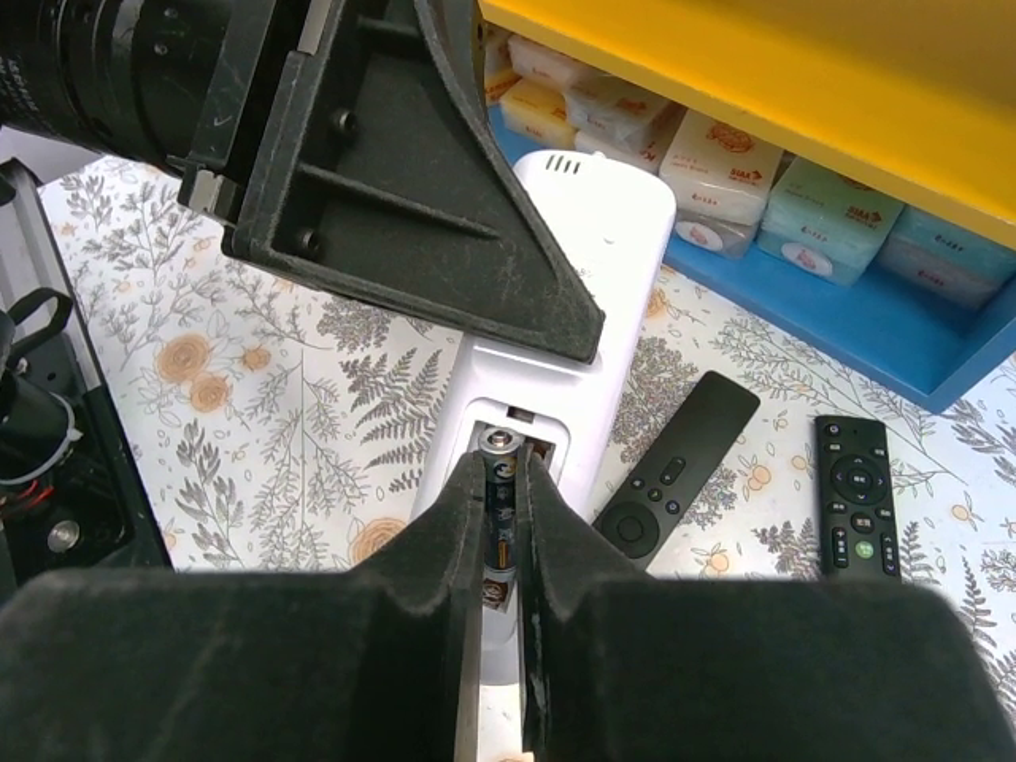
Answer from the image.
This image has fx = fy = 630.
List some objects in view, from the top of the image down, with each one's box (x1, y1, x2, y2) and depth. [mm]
1. tissue pack: [500, 79, 576, 149], 480 mm
2. blue storage box: [491, 106, 1016, 413], 382 mm
3. black remote control: [594, 371, 759, 570], 357 mm
4. black remote control: [816, 416, 900, 581], 339 mm

